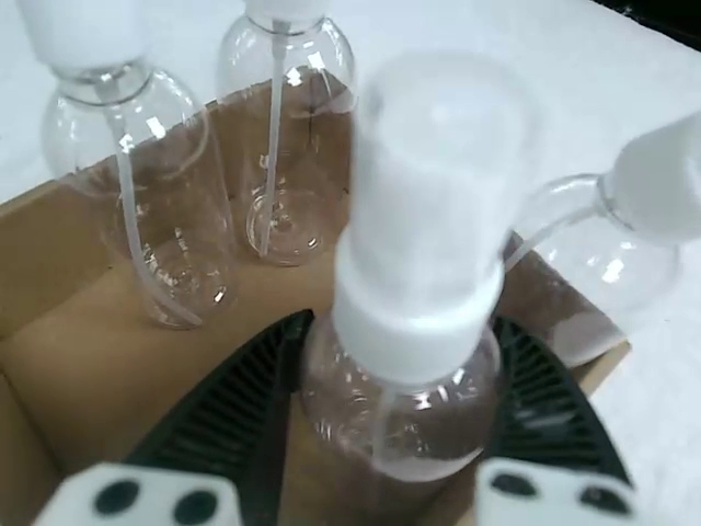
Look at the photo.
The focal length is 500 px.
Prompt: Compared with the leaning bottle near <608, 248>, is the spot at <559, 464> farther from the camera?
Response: No

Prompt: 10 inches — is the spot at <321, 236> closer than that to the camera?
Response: Yes

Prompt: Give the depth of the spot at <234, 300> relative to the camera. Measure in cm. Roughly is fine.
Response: About 19 centimeters

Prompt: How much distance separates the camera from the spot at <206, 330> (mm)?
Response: About 187 millimeters

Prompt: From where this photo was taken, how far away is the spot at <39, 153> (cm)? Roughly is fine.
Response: About 22 centimeters

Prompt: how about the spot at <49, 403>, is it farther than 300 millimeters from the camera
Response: No

